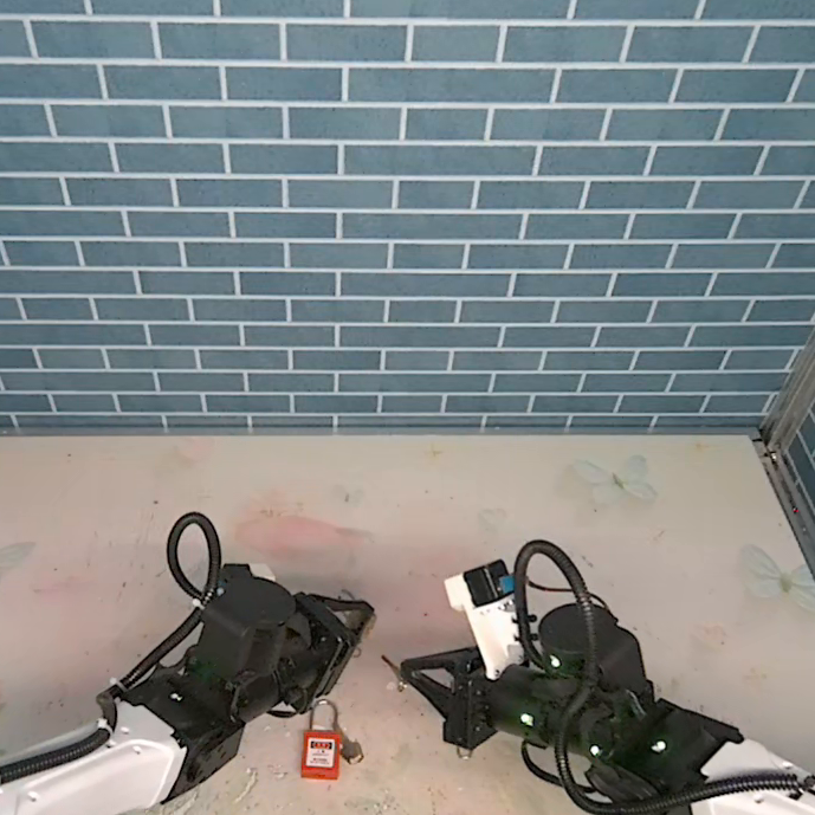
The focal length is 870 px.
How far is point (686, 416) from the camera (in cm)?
126.9
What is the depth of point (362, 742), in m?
0.94
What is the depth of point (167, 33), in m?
0.86
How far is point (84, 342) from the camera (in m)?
1.15
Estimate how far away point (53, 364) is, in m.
1.18
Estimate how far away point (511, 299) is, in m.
1.10
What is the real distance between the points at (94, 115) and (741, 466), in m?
0.95
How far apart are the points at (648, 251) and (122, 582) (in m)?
0.76
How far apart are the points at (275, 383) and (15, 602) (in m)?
0.45
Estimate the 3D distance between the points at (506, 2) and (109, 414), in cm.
73.1
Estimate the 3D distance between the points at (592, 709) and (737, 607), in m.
0.54
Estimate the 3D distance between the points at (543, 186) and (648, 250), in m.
0.17
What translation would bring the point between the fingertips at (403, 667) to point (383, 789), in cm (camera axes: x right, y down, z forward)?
-1.2, 14.7, 10.8
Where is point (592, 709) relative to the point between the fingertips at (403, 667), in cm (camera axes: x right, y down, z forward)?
12.1, -0.1, -17.3
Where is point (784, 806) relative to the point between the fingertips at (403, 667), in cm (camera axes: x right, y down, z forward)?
21.4, 3.9, -26.1
